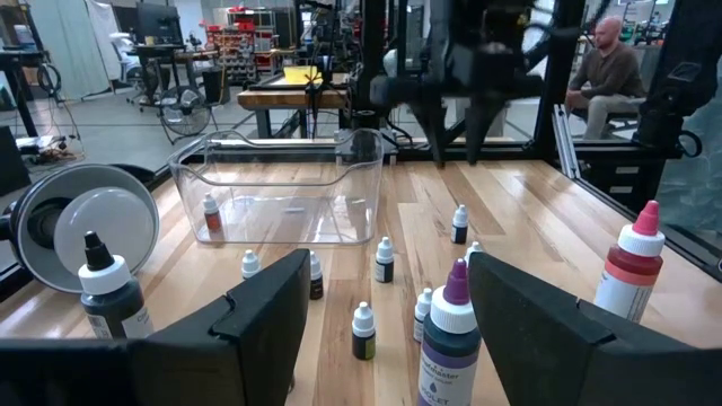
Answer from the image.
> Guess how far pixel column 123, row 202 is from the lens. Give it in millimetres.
379 mm
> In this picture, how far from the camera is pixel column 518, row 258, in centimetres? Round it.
42 cm
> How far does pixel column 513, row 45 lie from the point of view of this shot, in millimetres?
353 mm
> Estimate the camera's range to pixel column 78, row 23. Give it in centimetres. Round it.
365 cm
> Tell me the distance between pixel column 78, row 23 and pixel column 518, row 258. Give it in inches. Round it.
191 in
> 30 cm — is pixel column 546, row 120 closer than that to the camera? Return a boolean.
false
